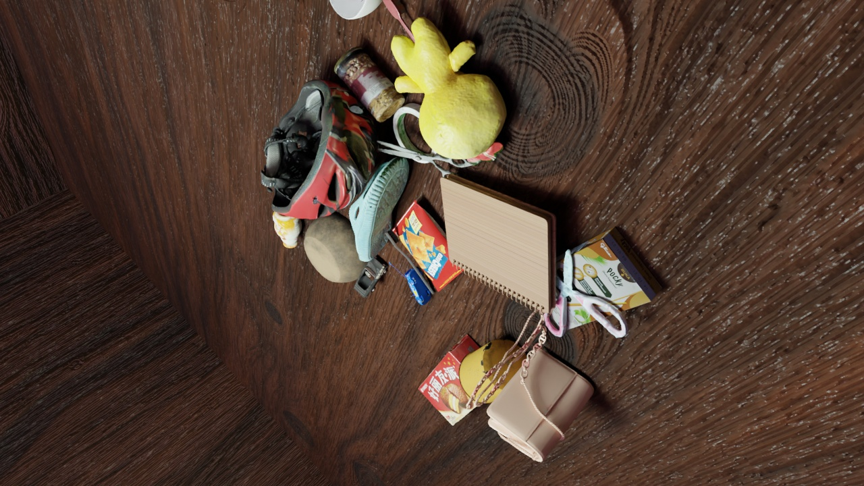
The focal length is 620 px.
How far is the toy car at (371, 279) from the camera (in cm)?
129.3
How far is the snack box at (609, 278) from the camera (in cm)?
87.4
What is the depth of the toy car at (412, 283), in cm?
121.6
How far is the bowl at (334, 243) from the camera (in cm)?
133.4
